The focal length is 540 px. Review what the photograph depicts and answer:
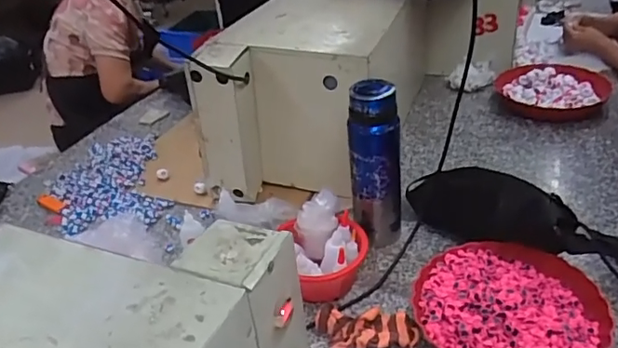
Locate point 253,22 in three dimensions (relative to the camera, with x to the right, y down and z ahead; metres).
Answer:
(-0.107, -0.291, 1.048)

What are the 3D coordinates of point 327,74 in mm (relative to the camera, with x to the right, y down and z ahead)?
(30, -166, 908)

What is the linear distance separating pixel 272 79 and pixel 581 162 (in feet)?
2.075

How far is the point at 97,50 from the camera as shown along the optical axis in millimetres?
1539

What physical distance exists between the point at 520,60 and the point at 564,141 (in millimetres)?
408

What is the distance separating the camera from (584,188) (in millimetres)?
994

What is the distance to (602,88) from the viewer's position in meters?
1.249

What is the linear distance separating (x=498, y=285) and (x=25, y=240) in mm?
584

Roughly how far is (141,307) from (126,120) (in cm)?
107.7

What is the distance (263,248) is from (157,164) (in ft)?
2.441

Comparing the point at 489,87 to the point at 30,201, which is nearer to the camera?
the point at 30,201

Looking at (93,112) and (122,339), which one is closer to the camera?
(122,339)

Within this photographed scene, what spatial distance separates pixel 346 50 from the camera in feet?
3.259

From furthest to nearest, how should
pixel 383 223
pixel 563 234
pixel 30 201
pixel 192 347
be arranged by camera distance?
pixel 30 201, pixel 383 223, pixel 563 234, pixel 192 347

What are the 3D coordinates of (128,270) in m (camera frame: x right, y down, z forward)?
(-0.159, 0.085, 0.479)

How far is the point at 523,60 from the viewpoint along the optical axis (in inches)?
57.85

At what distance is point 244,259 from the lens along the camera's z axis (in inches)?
19.08

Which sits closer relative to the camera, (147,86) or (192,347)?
(192,347)

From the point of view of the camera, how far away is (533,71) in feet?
4.331

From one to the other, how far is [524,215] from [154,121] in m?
0.964

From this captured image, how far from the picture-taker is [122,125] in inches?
55.06

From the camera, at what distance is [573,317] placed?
0.716m

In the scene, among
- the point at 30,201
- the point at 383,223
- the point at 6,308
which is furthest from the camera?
the point at 30,201
